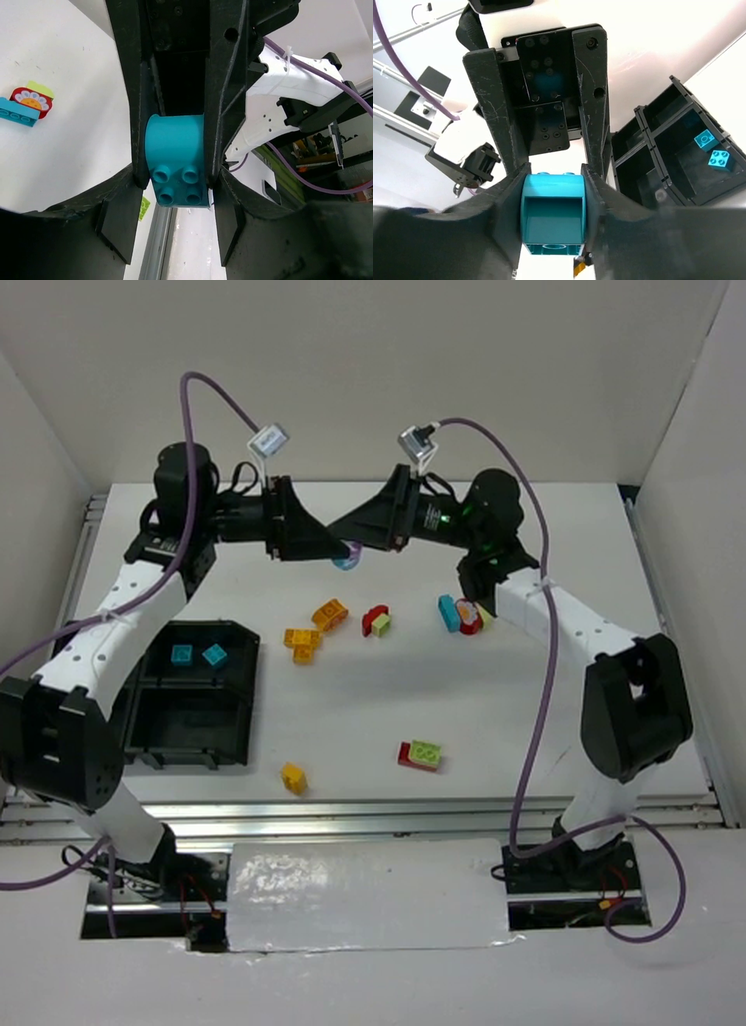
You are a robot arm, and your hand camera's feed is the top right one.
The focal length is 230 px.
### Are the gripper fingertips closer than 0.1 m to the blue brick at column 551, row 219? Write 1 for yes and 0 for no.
1

